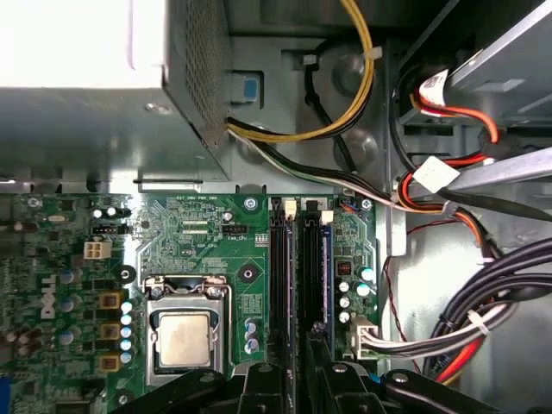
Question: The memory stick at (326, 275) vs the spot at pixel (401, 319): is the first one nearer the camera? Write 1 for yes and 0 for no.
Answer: 1

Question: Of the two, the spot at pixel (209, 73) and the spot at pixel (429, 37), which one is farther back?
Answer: spot at pixel (429, 37)

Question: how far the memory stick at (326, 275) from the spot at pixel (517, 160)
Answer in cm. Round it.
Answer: 11

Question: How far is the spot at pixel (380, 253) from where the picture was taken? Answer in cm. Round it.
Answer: 22

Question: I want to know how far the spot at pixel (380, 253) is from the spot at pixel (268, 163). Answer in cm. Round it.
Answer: 9

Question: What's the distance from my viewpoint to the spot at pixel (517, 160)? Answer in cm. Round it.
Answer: 11

